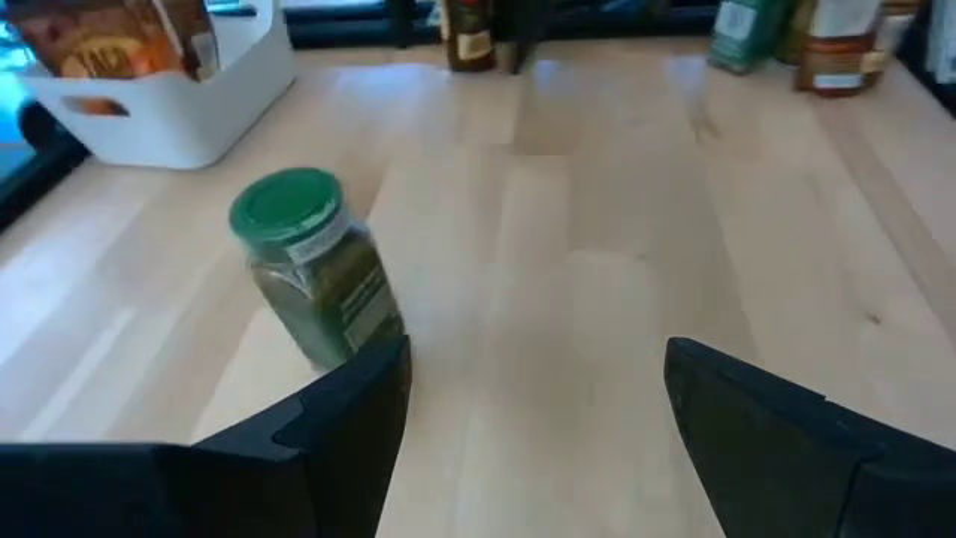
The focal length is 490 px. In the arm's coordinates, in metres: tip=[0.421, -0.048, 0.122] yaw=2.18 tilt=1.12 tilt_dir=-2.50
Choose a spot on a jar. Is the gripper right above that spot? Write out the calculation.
Jar: at (312, 269)
Going straight down, the gripper lands at: (532, 531)
Offset right in the picture ≈ -0.080 m
Offset up in the picture ≈ 0.073 m
Picture right, in the arm's axes = (cos(yaw), sin(yaw)) = (cos(2.18), sin(2.18)) = (-0.572, 0.820)
Picture up, in the arm's axes = (-sin(yaw), cos(yaw)) = (-0.820, -0.572)
Move = offset right · picture right + offset up · picture up = -0.080 · (-0.572, 0.820) + 0.073 · (-0.820, -0.572) = (-0.014, -0.107) m
Target = tip + move = (0.421, -0.048) + (-0.014, -0.107) = (0.407, -0.155) m
Distance to move = √((-0.014)² + (-0.107)²) = 0.108 m
Lined up (within 0.02 m)? 0.108 ≥ 0.02, so no
